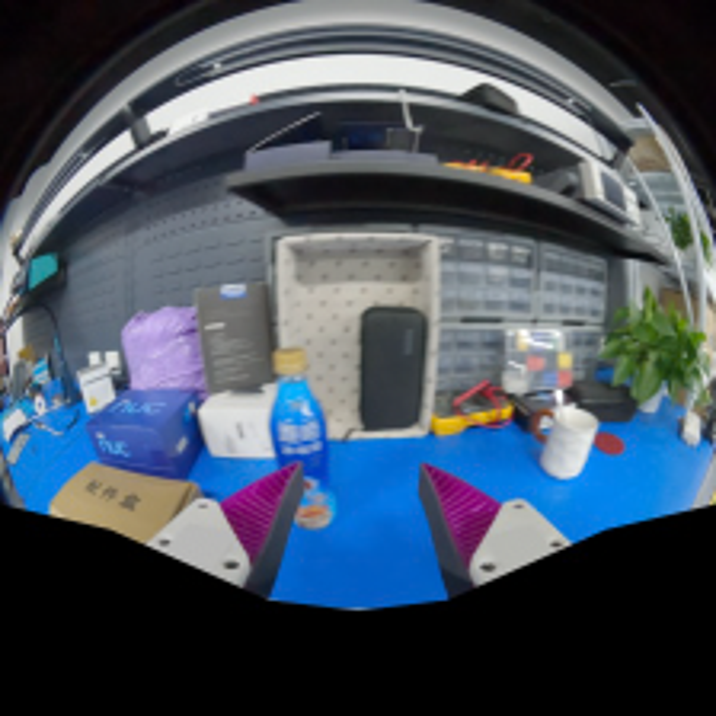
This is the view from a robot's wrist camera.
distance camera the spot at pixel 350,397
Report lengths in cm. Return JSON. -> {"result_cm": 55.0}
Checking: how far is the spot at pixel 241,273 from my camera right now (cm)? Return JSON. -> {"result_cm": 65.2}
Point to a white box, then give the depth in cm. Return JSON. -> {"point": [238, 423], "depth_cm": 41.8}
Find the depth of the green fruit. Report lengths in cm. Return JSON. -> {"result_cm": null}
